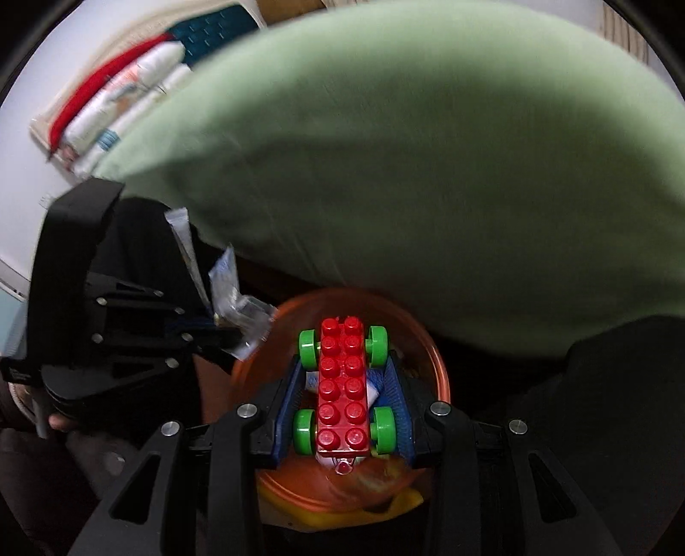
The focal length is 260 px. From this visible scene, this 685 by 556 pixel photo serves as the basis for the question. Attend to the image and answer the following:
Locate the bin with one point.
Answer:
(437, 363)

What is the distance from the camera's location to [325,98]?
8.1 cm

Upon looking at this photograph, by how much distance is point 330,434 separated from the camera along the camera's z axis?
8.1 centimetres

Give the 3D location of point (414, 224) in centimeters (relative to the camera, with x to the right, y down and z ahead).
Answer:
(3.3, -3.5, 12.1)

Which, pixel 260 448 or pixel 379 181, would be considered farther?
pixel 379 181

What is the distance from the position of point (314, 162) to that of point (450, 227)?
0.072 meters

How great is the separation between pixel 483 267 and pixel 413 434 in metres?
0.090

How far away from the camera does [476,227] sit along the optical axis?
0.336 feet

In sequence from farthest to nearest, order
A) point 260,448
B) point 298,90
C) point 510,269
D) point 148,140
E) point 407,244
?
point 148,140
point 407,244
point 510,269
point 298,90
point 260,448

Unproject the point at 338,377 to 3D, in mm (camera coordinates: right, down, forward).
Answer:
(-3, 33, 106)

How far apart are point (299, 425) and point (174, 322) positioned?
155 millimetres

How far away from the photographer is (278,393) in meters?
0.087

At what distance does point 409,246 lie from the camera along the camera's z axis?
5.41 inches

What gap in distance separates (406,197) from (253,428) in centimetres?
10.8

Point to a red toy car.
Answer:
[344, 384]

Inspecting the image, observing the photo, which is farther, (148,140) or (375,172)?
(148,140)

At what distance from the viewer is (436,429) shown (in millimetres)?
67

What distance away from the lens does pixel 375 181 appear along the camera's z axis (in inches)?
4.39

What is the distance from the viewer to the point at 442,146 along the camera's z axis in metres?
0.079
